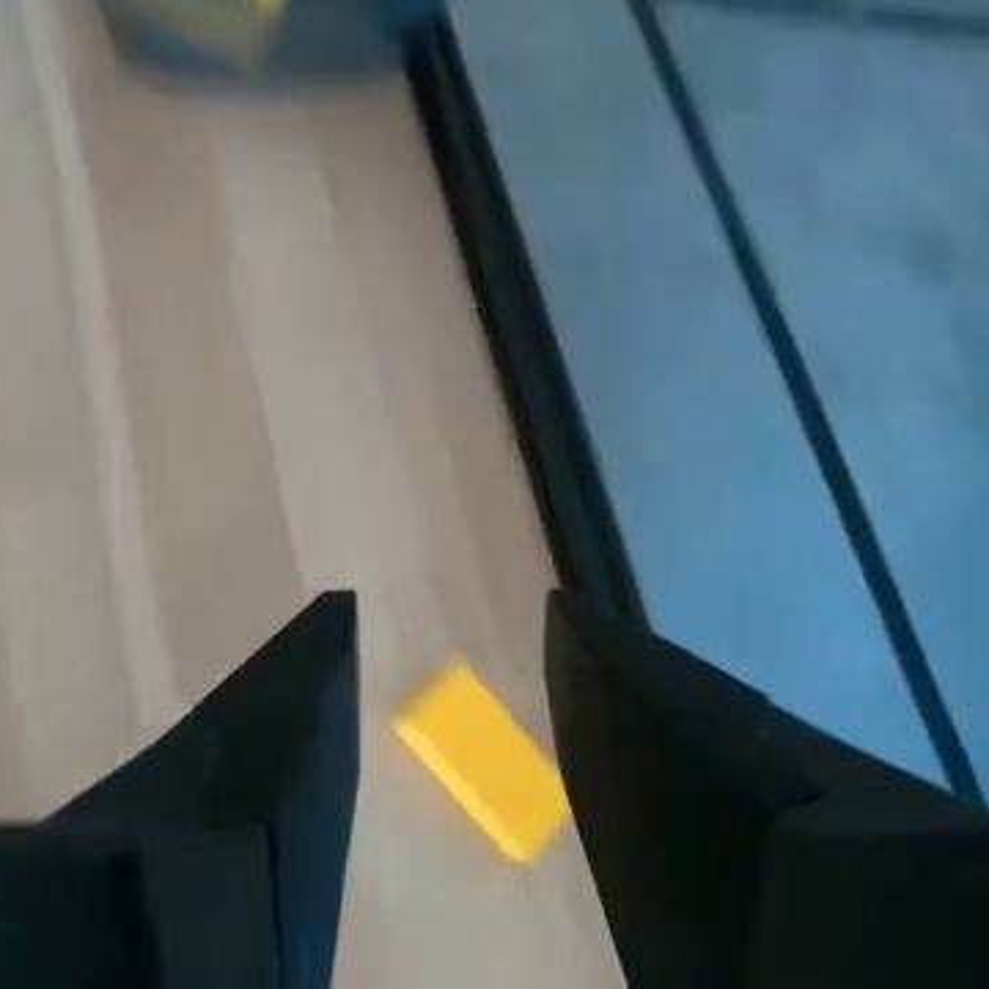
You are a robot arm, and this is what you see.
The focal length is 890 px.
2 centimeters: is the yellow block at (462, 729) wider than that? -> yes
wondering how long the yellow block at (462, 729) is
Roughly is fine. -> 6 centimeters
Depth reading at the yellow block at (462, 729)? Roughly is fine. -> 29 centimeters
